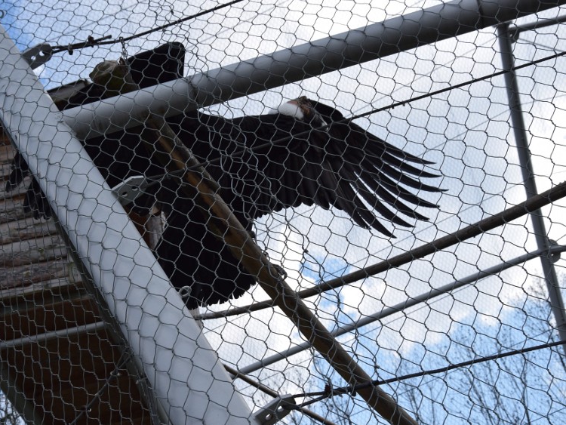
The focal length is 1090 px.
* **the metal clamp at pixel (x=275, y=411) physical width:** 0.07 metres
* **camera depth of the metal clamp at pixel (x=275, y=411):** 3.55 metres
